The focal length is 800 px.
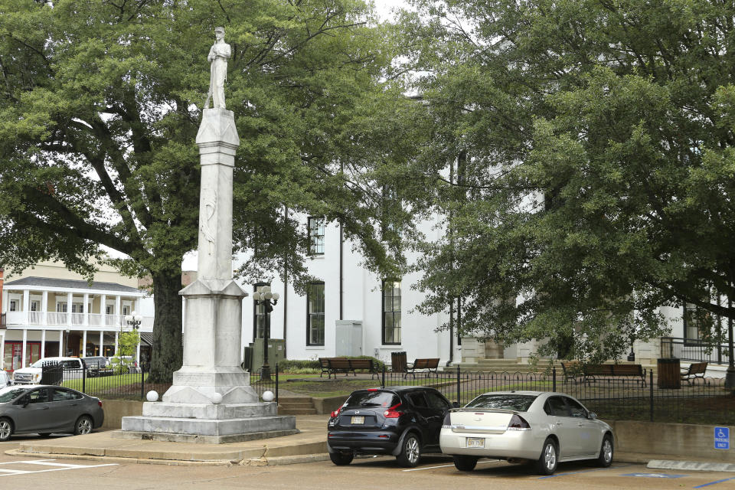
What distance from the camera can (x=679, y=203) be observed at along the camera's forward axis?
1501 cm

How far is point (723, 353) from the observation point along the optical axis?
30922mm

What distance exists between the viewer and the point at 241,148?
876 inches

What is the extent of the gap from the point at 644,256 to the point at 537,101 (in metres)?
5.62

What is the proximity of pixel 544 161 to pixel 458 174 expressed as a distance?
6222 millimetres

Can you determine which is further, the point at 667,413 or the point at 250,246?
the point at 250,246

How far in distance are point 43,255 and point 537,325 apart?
63.6ft

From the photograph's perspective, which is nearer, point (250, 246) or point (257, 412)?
point (257, 412)

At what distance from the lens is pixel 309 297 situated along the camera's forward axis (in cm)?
4853

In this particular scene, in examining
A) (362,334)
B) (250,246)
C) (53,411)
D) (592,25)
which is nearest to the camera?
(592,25)

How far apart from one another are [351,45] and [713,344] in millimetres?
15473

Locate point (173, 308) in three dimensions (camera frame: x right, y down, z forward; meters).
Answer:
(-6.53, 2.15, 26.91)

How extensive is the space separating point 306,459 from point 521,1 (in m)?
12.3

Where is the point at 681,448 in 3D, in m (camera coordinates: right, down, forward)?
(6.90, 4.47, 17.58)

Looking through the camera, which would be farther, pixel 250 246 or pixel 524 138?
pixel 250 246

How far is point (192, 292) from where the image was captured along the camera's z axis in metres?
18.2

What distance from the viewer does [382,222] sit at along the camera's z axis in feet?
87.8

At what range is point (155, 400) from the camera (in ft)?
60.2

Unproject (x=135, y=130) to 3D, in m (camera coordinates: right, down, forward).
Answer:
(-7.44, -3.67, 25.66)

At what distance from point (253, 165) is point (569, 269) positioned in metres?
11.1

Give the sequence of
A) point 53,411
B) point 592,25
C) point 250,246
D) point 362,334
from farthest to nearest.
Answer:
point 362,334 > point 250,246 > point 53,411 > point 592,25

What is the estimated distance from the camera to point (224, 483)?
12250 mm

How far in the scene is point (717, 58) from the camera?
16578 mm
